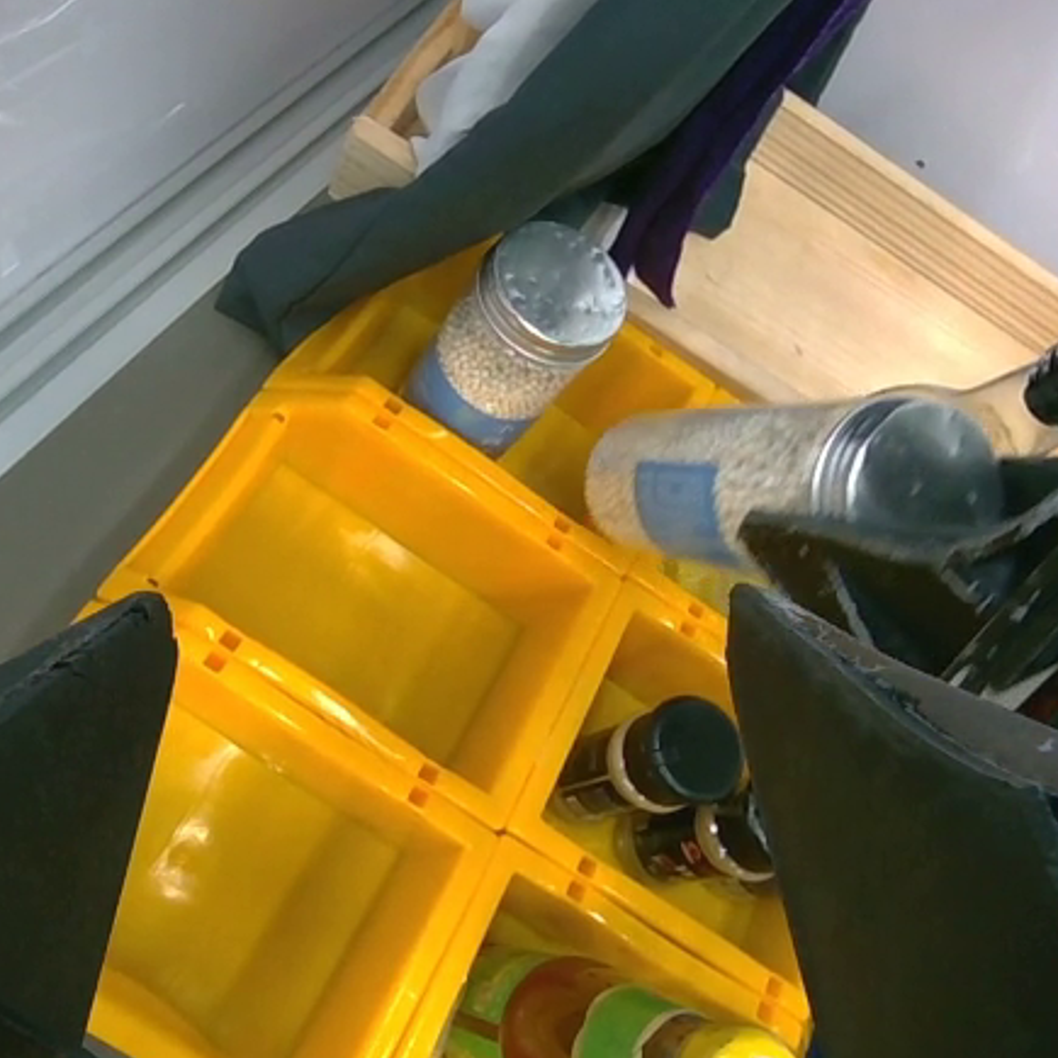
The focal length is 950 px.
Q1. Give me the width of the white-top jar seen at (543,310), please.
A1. Best guess: 5.1 cm.

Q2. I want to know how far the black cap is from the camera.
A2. It's 35.4 cm away.

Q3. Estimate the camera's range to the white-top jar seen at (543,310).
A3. The depth is 35.2 cm.

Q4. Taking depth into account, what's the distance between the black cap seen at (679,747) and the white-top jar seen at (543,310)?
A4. The distance is about 17.1 cm.

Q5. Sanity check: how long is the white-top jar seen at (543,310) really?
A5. That's around 9.7 cm.

